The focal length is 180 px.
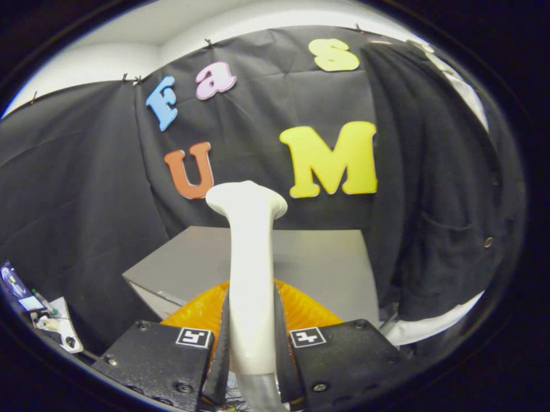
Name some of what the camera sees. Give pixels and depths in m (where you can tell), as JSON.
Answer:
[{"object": "dark jacket", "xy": [445, 194]}, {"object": "white steamer", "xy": [249, 274]}, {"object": "gray table", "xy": [325, 263], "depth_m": 0.325}]

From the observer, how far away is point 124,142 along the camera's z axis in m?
0.722

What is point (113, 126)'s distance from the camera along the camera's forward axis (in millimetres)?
628

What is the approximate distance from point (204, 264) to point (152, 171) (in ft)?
2.634

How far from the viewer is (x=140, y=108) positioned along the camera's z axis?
0.732 m

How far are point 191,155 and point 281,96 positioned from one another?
1.664 ft

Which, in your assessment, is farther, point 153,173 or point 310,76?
point 153,173

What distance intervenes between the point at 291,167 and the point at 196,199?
1.615 ft

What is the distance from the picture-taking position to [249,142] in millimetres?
694

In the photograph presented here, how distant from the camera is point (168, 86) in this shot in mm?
662

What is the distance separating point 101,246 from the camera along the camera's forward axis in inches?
23.42

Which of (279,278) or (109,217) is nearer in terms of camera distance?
(279,278)

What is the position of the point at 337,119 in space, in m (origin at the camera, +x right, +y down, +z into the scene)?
(0.241, -0.366, 0.584)

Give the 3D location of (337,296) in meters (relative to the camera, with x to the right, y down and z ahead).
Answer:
(0.100, 0.156, 0.239)

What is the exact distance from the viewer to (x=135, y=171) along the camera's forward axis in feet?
2.668

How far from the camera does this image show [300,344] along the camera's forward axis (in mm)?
55

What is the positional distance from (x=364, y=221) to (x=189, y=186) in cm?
81.5

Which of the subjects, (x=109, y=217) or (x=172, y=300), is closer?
(x=172, y=300)
